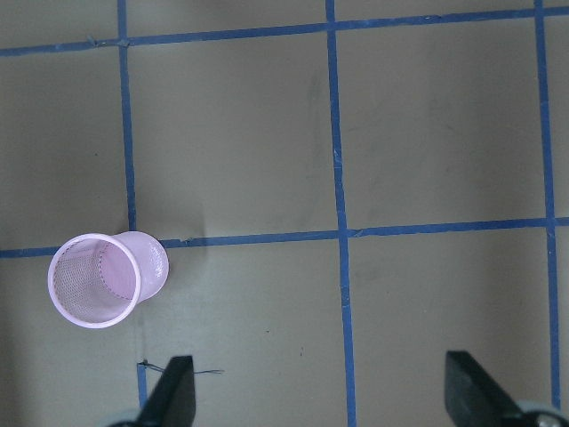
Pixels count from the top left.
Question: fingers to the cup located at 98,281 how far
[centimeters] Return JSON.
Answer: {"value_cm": 38.6}

